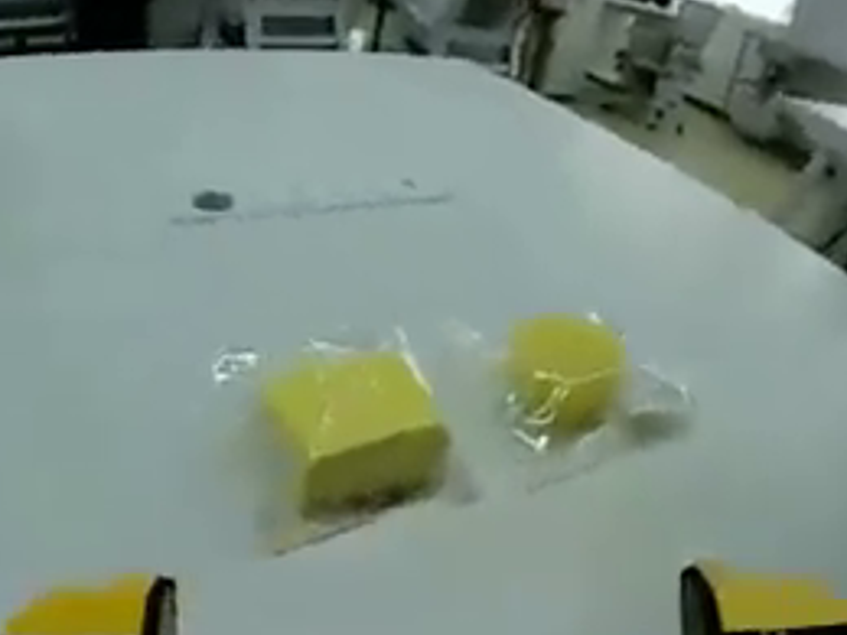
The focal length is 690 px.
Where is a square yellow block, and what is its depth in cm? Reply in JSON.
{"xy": [353, 428], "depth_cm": 34.4}
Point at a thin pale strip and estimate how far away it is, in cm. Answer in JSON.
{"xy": [330, 200], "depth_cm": 67.0}
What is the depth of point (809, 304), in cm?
67.5
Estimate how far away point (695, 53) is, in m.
4.427
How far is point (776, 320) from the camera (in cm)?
62.4
